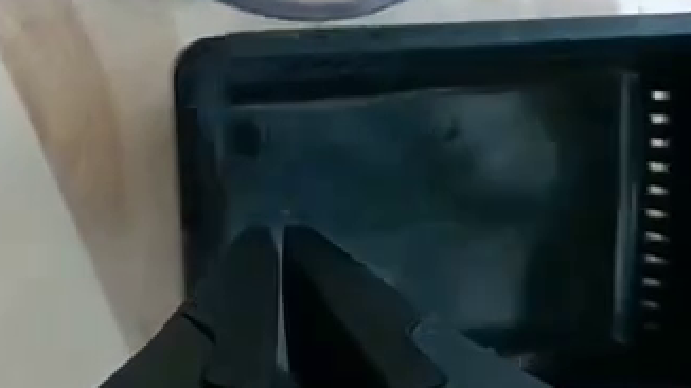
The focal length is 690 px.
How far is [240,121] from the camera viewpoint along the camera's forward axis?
0.183 metres

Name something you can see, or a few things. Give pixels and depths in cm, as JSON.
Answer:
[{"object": "black basket", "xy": [509, 172], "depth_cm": 21.3}]

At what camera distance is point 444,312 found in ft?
0.702

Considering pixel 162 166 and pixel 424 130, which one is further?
pixel 424 130

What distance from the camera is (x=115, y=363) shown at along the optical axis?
7.22 inches

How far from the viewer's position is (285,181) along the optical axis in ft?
0.622

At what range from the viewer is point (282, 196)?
190 mm

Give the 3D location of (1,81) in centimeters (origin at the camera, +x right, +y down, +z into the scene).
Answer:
(-8.6, -2.8, 16.0)

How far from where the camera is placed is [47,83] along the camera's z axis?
16.4 cm

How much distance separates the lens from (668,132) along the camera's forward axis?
0.709 feet

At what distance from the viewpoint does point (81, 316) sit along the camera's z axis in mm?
178

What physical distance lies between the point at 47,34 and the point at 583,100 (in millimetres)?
154

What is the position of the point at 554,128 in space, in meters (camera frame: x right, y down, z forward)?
(0.060, -0.020, 0.215)

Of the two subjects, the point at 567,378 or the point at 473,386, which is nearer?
the point at 473,386

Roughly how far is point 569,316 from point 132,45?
0.154 m

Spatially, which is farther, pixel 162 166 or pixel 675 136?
pixel 675 136

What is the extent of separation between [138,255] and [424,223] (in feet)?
0.268

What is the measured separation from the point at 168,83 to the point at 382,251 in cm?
7.7
